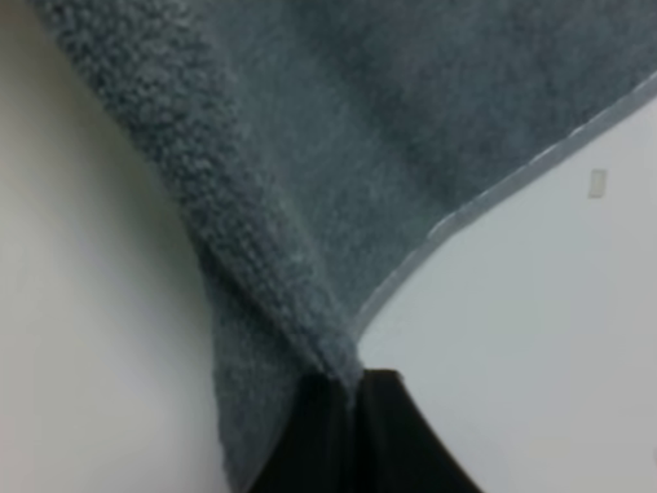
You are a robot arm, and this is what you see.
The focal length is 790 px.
> If I'm looking through this camera, how far away is the spot at pixel x=345, y=110 (metres)? Just the number.
0.235
> What is the depth value of the spot at pixel x=599, y=32 (metres)? Just the number.
0.239
> From the spot at pixel x=599, y=32, how far is the pale hem at x=556, y=153 (metres)? Just the number.
0.038
> What's the z-distance of the pale hem at x=556, y=153 from the camera (metres)? Just the number.
0.249
> Give me the range from the camera to the spot at pixel x=153, y=453. Report lengths in metres. Just the number.
0.264
> what's the real distance the spot at pixel x=153, y=453 to the spot at pixel x=621, y=3
Report lengths in metres. Just the number.
0.205
> Which sits further from the lens, the spot at pixel x=621, y=3 or the spot at pixel x=603, y=487?
spot at pixel x=603, y=487
